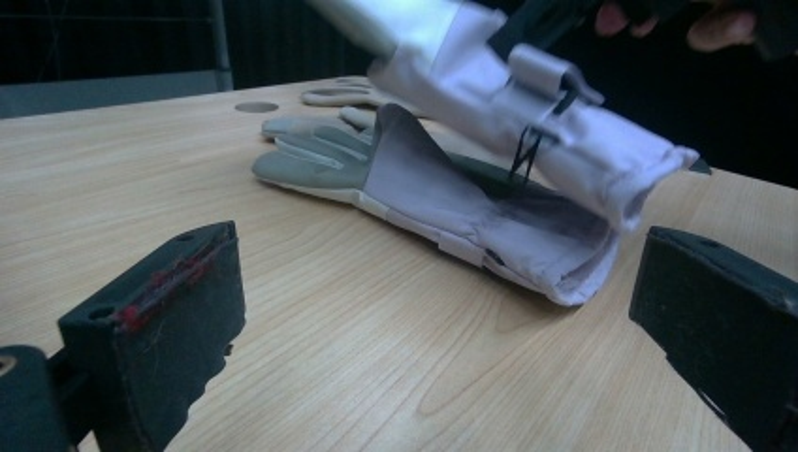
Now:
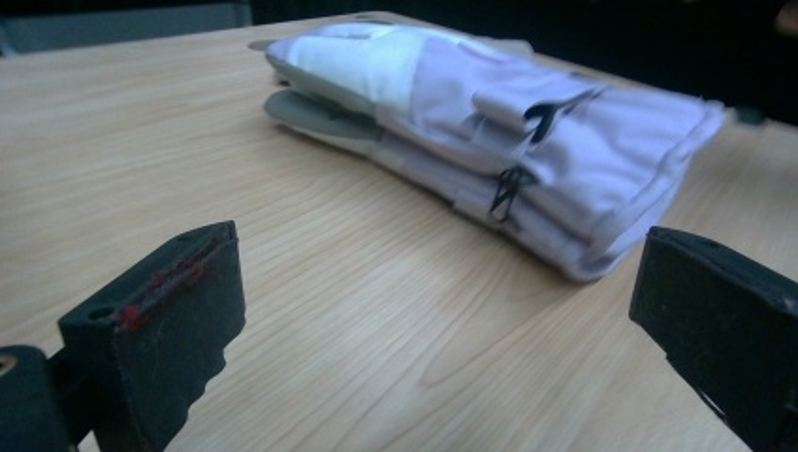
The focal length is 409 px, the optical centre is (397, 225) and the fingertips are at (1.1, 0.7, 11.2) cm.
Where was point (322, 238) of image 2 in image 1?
[314, 281]
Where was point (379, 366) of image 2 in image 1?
[375, 399]
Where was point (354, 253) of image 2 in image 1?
[346, 294]
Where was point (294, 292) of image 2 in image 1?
[289, 332]
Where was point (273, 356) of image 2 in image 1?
[272, 394]
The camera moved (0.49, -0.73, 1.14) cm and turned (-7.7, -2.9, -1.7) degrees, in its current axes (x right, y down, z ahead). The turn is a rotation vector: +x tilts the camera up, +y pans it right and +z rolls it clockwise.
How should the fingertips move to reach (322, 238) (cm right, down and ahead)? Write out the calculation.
Same point in image 1: (314, 281)
Lens distortion: small
With the camera's turn undone = (314, 281) rotated by (7.7, 2.9, 1.7) degrees = (335, 223)
Shift in y = 223 − 238 = -15 px
Pixels from centre = 223 − 225 = -2 px
Depth = (focal length × move down − pixels from centre × move ahead) ÷ shift = (409 × (-0.73) − (-2) × 1.14) ÷ (-15) = (-298.57 − (-2.28)) ÷ (-15) = -296.29 ÷ (-15) = 19.8 cm
Right of the camera = (x − centre x) × depth ÷ focal length = (322 − 397) × 19.8 ÷ 409 = -3.6 cm
Down from the camera = (y − centre y) × depth ÷ focal length = (238 − 225) × 19.8 ÷ 409 = 0.6 cm
From the fingertips = (right, down, depth) − fingertips = (-3.6, 0.6, 19.8) − (1.1, 0.7, 11.2) = (-4.7, -0.1, 8.6) cm
Between the fingers? no
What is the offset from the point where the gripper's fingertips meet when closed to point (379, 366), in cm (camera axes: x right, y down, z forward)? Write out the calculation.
Same point in image 1: (375, 399)
Lens distortion: small
With the camera's turn undone = (375, 399) rotated by (7.7, 2.9, 1.7) degrees = (392, 337)
Shift in y = 337 − 366 = -29 px
Pixels from centre = 337 − 225 = 112 px
Depth = (focal length × move down − pixels from centre × move ahead) ÷ shift = (409 × (-0.73) − 112 × 1.14) ÷ (-29) = (-298.57 − 127.68) ÷ (-29) = -426.25 ÷ (-29) = 14.7 cm
Right of the camera = (x − centre x) × depth ÷ focal length = (379 − 397) × 14.7 ÷ 409 = -0.6 cm
Down from the camera = (y − centre y) × depth ÷ focal length = (366 − 225) × 14.7 ÷ 409 = 5.1 cm
From the fingertips = (right, down, depth) − fingertips = (-0.6, 5.1, 14.7) − (1.1, 0.7, 11.2) = (-1.7, 4.4, 3.5) cm
Between the fingers? no
